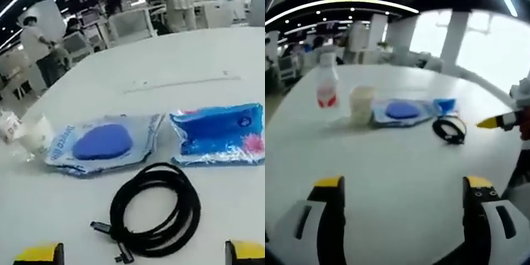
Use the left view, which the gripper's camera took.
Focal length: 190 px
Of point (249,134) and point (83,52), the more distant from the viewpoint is point (83,52).
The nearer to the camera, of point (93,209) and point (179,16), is point (93,209).
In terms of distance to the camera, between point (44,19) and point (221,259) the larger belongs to point (44,19).
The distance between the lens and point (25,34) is 280 cm.
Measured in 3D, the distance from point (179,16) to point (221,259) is 262 cm.
